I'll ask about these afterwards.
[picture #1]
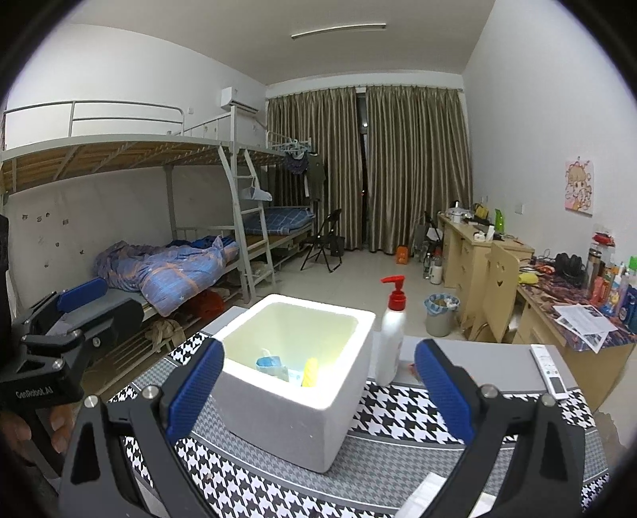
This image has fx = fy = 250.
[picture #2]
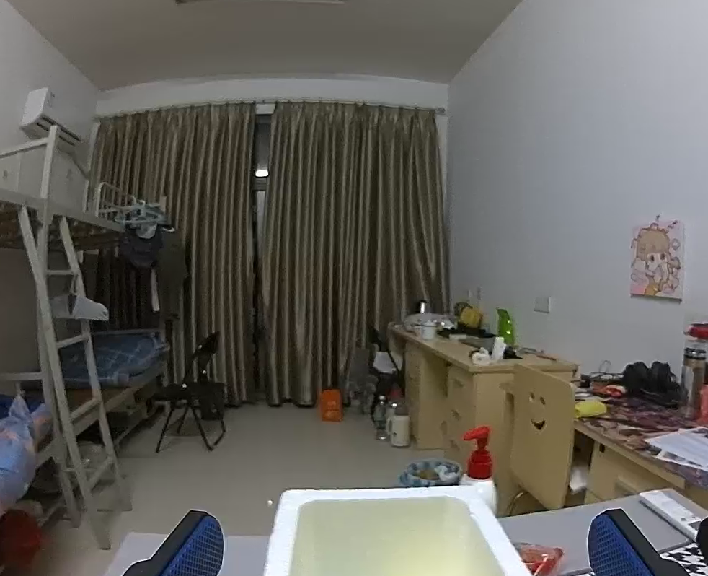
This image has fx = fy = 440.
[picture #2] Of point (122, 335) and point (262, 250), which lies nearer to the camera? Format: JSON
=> {"value": "point (122, 335)"}
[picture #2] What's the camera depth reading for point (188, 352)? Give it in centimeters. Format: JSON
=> {"value_cm": 373.9}
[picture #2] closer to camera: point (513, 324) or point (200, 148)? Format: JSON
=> {"value": "point (513, 324)"}
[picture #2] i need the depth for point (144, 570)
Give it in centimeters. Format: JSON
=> {"value_cm": 7.4}
